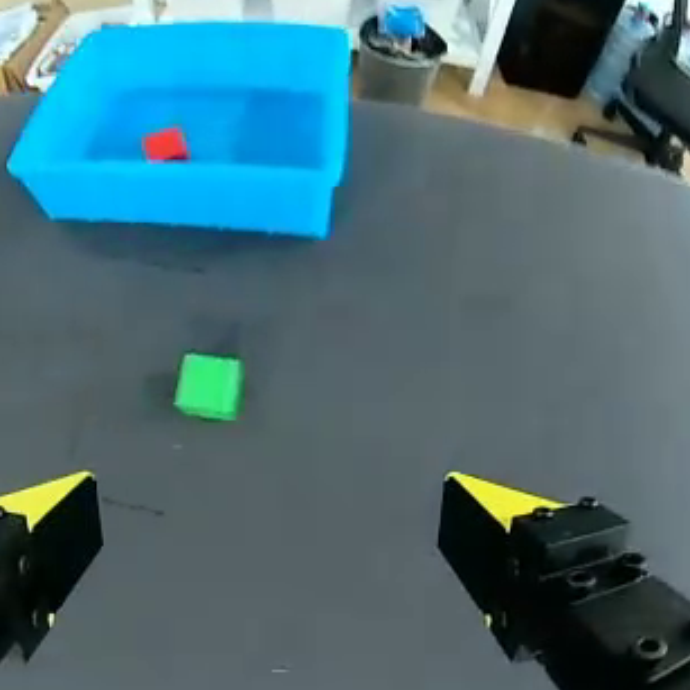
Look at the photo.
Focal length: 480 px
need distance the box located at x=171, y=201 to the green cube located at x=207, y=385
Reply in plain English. The real-world distance between the box located at x=171, y=201 and the green cube located at x=207, y=385 is approximately 12.5 centimeters.
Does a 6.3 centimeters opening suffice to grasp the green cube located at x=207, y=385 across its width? yes
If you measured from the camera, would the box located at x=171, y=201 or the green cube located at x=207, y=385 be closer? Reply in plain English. When the box located at x=171, y=201 and the green cube located at x=207, y=385 are compared by distance to the camera, the closer is the green cube.
